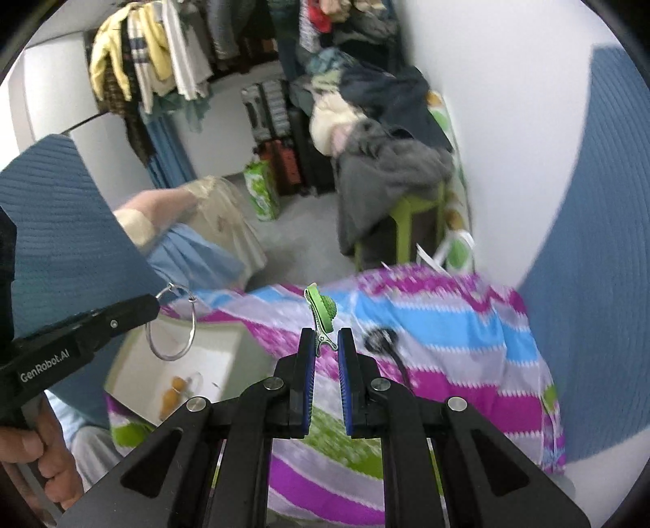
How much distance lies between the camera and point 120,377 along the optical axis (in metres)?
0.296

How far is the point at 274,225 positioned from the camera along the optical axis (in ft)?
4.834

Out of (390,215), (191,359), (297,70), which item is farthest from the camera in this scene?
(297,70)

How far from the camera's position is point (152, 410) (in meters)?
0.328

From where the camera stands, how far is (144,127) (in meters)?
1.167

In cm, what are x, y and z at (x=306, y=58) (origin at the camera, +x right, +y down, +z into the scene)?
(-10.3, -133.1, 114.1)

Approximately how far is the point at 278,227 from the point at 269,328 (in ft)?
3.601

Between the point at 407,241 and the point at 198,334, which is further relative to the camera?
the point at 407,241

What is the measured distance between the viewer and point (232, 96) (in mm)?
1621

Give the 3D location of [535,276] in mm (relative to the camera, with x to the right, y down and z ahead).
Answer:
(361, 10, 308)

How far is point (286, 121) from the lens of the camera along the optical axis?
1325mm

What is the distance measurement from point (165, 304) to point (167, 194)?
0.895ft

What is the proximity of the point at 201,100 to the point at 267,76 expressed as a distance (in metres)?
0.568

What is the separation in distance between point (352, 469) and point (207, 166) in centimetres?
257.9

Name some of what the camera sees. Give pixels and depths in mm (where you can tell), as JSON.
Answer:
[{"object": "striped cloth", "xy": [447, 325], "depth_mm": 356}, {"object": "open white box", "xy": [228, 345]}, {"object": "black hairpin", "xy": [382, 337], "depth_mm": 372}]

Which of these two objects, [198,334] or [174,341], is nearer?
[198,334]

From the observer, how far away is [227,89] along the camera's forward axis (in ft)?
5.143

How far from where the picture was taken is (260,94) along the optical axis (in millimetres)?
1192
